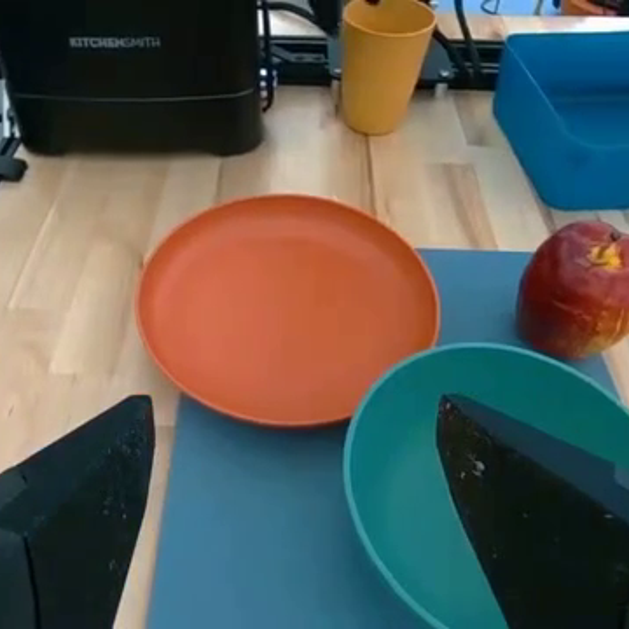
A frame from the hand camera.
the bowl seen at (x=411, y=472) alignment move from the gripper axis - Right: 0.078 meters, down: 0.131 meters.
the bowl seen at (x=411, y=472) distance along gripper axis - 0.165 meters.
